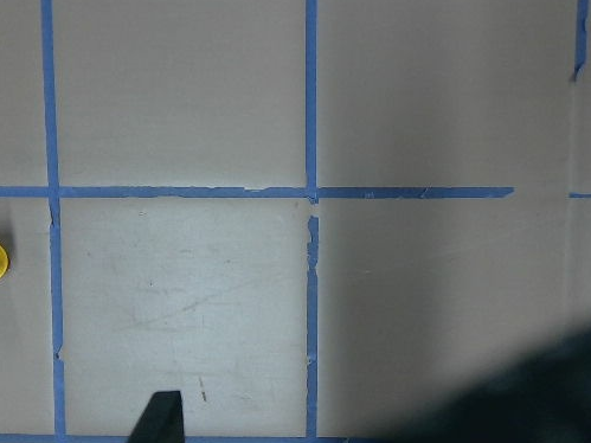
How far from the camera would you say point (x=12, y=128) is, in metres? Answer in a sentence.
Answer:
The z-distance from the camera to point (x=12, y=128) is 0.509m.
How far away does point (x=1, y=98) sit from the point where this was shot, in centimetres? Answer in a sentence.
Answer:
Point (x=1, y=98) sits 50.6cm from the camera.
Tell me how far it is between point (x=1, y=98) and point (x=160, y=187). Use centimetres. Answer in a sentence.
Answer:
Going straight from point (x=1, y=98) to point (x=160, y=187) covers 16.7cm.
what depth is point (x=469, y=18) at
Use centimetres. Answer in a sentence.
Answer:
The camera sees point (x=469, y=18) at a depth of 48.9cm.
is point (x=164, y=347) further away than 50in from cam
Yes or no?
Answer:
no
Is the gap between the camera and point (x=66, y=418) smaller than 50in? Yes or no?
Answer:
yes
